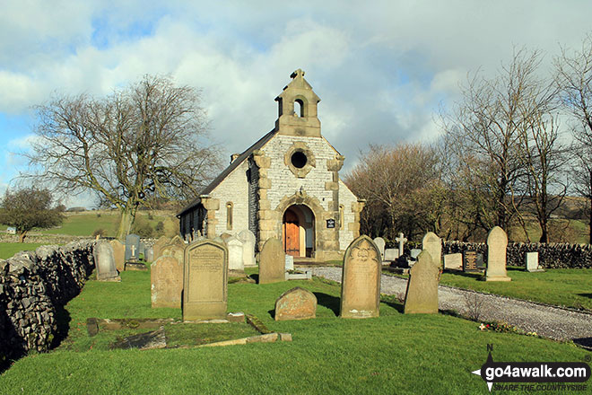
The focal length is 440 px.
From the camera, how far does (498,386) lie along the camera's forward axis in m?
4.88

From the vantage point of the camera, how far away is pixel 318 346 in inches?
252

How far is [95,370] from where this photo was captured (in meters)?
5.14

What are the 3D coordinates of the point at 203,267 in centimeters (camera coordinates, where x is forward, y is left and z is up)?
(878, 185, -138)

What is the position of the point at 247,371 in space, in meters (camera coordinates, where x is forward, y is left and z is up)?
(5.27, 0.58, -2.08)

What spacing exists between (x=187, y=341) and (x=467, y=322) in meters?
5.13

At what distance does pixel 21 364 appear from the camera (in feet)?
17.5

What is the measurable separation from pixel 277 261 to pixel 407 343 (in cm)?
786

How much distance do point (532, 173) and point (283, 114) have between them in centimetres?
1372

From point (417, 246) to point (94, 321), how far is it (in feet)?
69.4

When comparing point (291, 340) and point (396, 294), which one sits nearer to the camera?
point (291, 340)

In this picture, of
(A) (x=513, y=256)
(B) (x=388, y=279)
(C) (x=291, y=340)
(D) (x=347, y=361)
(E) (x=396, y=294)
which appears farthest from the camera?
(A) (x=513, y=256)

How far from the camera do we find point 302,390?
4723 mm

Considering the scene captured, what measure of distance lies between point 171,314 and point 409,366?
5.39 m

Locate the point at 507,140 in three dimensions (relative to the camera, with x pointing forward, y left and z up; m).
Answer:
(24.14, -11.57, 3.12)

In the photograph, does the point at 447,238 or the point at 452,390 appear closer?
the point at 452,390

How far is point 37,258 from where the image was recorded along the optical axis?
9219 mm

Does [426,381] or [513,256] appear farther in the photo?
[513,256]

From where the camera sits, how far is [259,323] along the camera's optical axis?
26.6 feet

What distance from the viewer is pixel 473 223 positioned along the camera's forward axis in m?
27.4

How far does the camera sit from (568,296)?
38.7 feet

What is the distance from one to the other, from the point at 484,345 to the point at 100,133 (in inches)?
1150

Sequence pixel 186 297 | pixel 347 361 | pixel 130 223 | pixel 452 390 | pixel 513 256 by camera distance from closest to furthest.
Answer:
pixel 452 390
pixel 347 361
pixel 186 297
pixel 513 256
pixel 130 223
